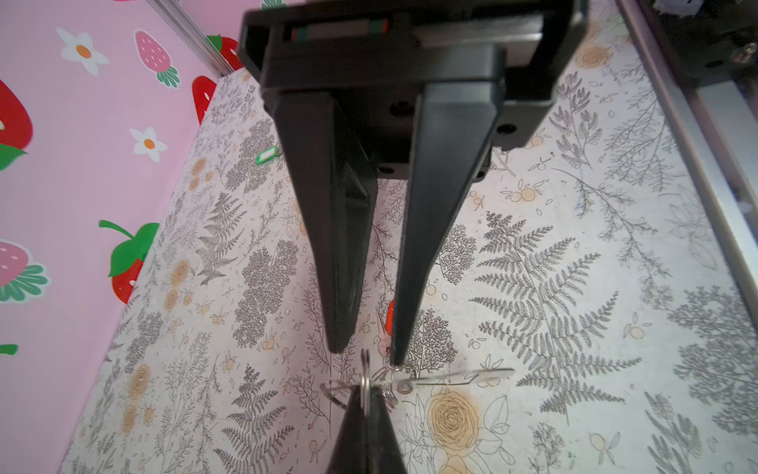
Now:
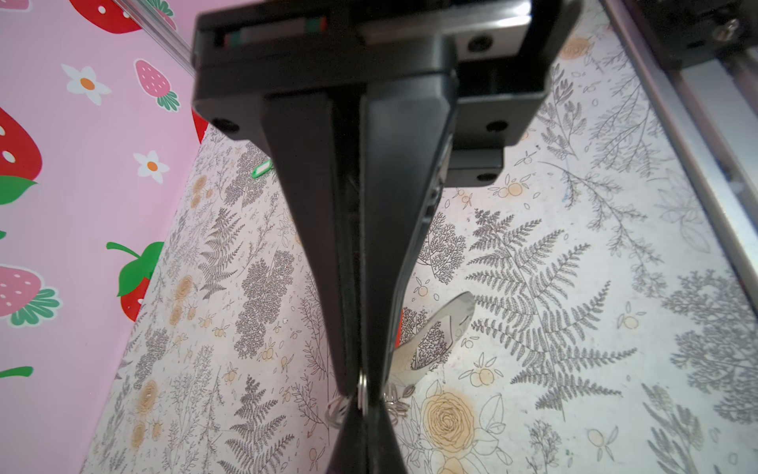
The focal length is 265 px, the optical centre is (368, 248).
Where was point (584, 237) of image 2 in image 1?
[595, 246]
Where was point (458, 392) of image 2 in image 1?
[464, 391]
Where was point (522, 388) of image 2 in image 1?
[528, 391]
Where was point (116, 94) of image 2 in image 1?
[113, 66]
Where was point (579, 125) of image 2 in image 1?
[595, 135]
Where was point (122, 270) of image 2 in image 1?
[114, 250]
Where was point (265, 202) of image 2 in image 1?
[269, 190]
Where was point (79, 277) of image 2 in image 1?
[69, 255]
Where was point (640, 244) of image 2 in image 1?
[649, 257]
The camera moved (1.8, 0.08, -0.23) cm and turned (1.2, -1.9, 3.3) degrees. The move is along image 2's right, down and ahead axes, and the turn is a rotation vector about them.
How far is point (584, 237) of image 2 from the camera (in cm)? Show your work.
In image 1: (595, 246)
Lens distortion: small
Corrected for the turn = (595, 246) rotated by (-1.2, 1.9, -3.3) degrees = (610, 238)
Parallax in x = 610 - 584 = 26 px
Pixels from centre = 610 - 368 = 242 px
Depth = (focal length × move right - pixels from centre × move ahead) / parallax = (265 × 1.8 - 242 × (-0.23)) / 26 = (477 - (-55.66)) / 26 = 532.66 / 26 = 20.5 cm
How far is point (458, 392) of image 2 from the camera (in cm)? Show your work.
In image 1: (464, 391)
Lens distortion: small, but non-square pixels can throw off triangulation
Depth ≈ 20.9 cm
